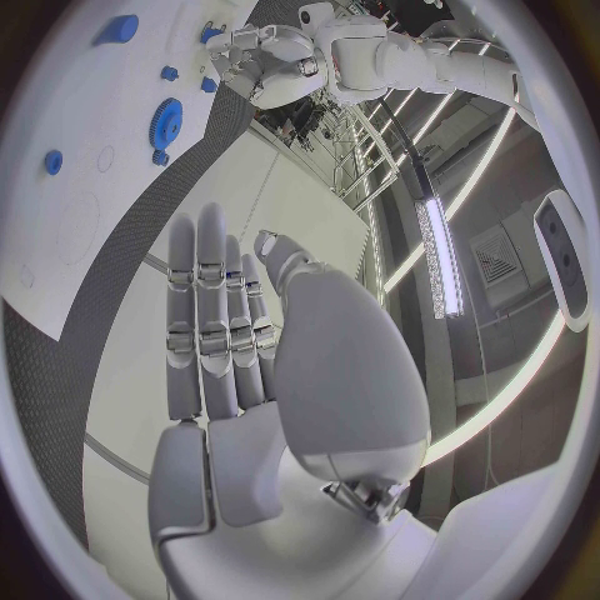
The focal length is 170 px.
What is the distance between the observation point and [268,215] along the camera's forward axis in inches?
43.39

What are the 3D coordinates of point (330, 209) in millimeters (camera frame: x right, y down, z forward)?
(297, -588, 1283)

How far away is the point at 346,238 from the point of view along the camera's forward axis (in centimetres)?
140.0

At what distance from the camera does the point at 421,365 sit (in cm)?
174.3

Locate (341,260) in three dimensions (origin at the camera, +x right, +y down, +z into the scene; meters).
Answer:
(0.415, -0.272, 1.421)

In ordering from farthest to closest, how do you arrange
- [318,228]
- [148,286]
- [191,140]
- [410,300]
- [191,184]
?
[410,300] → [318,228] → [148,286] → [191,184] → [191,140]

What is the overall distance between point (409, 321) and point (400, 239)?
107.0 centimetres

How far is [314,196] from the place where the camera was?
1.21 metres

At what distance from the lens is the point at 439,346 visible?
5.073 ft

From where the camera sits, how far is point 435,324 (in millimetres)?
1633

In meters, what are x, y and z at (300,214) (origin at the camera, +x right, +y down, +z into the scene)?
(0.049, -0.505, 1.191)

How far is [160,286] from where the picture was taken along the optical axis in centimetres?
80.9

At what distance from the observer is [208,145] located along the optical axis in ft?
1.08

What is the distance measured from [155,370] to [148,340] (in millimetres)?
167

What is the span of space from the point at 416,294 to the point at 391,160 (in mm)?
1593

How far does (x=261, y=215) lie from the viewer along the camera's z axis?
108.4 cm

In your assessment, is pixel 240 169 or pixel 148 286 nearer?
pixel 148 286

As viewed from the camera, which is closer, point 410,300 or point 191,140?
point 191,140

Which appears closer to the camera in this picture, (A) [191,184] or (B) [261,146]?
(A) [191,184]

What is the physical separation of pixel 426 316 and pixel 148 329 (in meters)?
2.76

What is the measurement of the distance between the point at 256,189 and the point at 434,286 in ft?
3.55

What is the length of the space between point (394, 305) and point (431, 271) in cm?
208.5

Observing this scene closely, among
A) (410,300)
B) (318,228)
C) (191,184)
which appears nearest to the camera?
(191,184)
